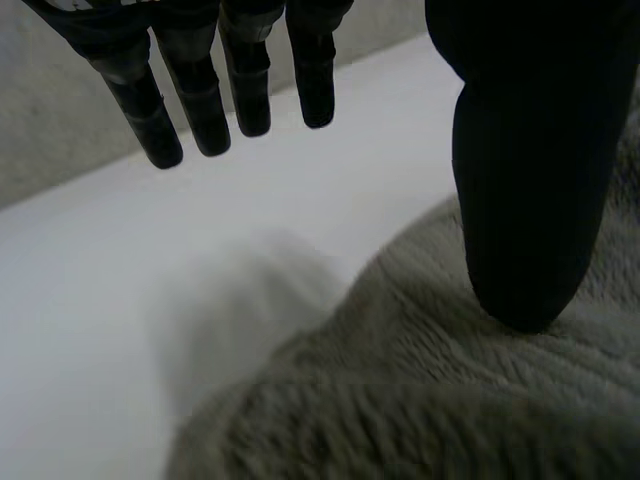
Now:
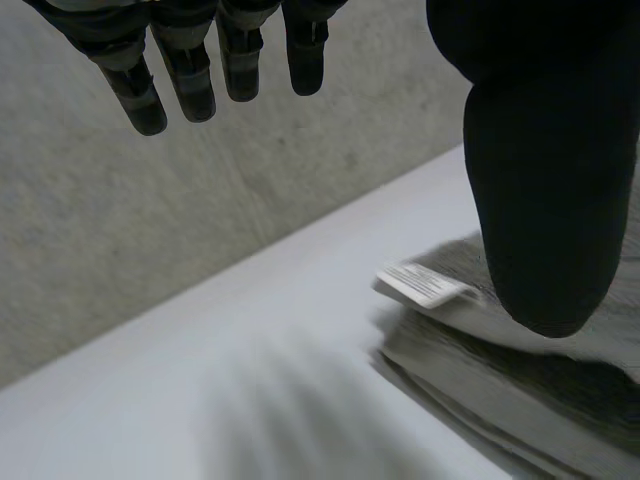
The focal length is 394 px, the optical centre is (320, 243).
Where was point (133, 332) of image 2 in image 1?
[60, 197]
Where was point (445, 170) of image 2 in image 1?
[391, 62]
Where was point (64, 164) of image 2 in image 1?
out of view
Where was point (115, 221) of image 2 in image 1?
[31, 74]
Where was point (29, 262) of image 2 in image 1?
out of view
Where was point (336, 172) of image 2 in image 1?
[281, 51]
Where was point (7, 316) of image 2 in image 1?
out of view
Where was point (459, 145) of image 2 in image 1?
[409, 39]
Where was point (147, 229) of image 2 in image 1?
[70, 89]
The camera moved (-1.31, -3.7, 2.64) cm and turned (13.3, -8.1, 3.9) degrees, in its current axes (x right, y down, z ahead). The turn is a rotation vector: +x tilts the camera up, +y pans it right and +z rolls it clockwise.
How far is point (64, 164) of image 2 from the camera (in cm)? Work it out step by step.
Match in image 1: out of view, so can't triangulate
Estimated depth ≈ 53.5 cm
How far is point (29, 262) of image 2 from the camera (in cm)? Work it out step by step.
Match in image 1: out of view, so can't triangulate
Estimated depth ≈ 53.0 cm
